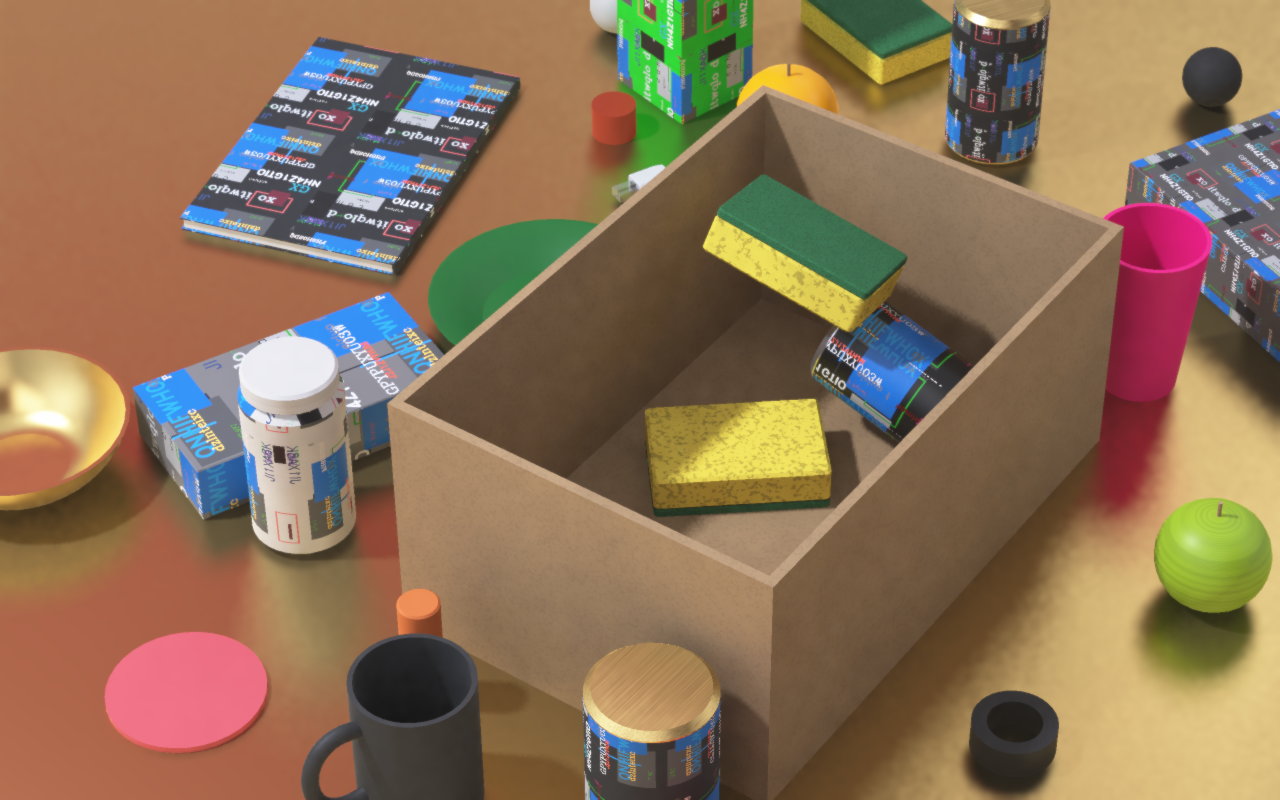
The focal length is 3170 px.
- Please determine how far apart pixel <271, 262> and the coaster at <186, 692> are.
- ~41 cm
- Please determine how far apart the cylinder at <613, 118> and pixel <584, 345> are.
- ~35 cm
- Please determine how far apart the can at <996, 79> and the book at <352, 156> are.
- ~45 cm
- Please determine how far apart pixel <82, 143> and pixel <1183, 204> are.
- ~78 cm
